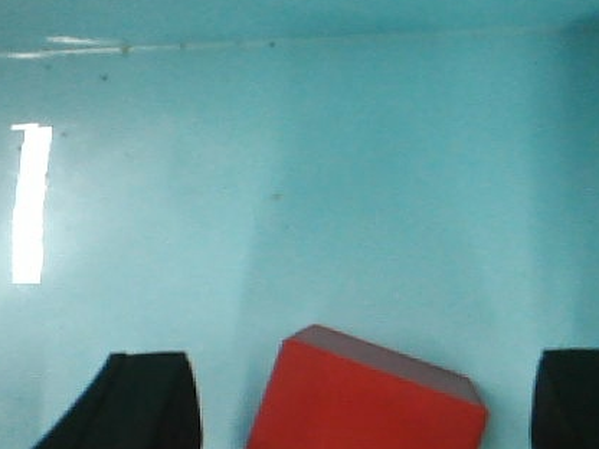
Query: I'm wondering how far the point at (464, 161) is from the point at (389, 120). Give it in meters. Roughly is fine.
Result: 0.02
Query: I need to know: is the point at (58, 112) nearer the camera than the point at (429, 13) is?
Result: no
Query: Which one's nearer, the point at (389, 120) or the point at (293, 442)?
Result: point at (293, 442)
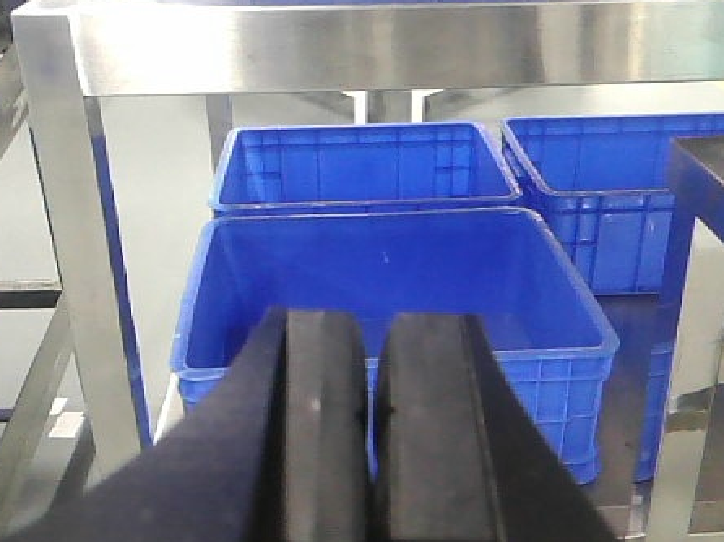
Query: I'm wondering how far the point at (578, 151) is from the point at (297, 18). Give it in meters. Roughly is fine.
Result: 0.88
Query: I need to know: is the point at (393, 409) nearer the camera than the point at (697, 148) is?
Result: yes
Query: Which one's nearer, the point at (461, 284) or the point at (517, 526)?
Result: point at (517, 526)
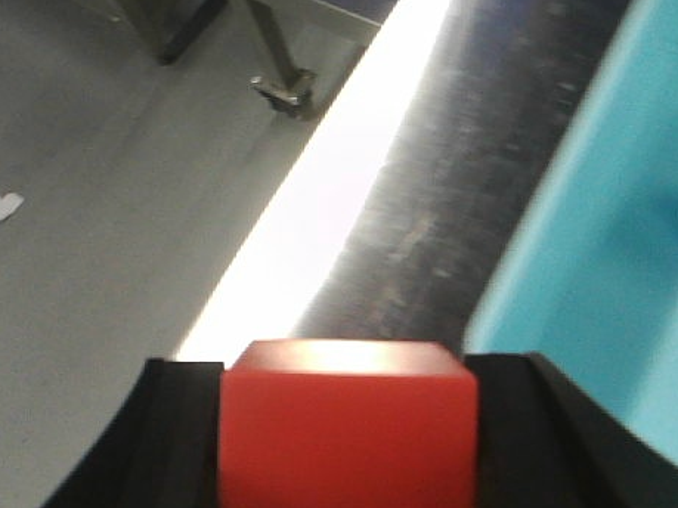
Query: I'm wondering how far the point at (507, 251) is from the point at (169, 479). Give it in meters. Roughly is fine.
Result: 0.24
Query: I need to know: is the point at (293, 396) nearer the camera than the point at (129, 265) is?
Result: yes
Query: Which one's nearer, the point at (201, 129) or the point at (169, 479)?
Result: point at (169, 479)
